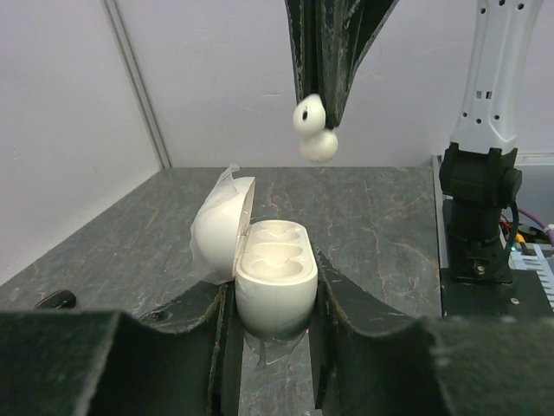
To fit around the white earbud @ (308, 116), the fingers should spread 1.2 centimetres.
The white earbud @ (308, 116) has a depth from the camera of 12.4 centimetres.
